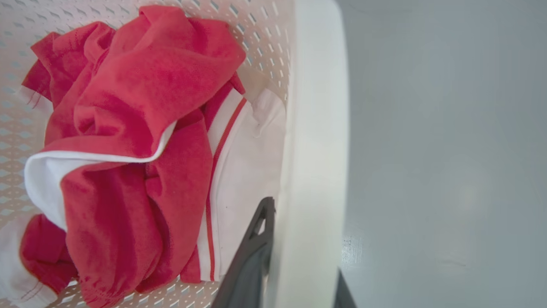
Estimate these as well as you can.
(1) Is point (240, 207) or point (20, 30) the nearer one?
Solution: point (240, 207)
(2) Is point (86, 35) or point (24, 95) the nearer one?
Solution: point (86, 35)
(3) Is point (181, 237) or point (48, 99) the nearer one?
Solution: point (181, 237)
(4) In this picture, how far from the camera is point (264, 33), in inches?
Solution: 5.3
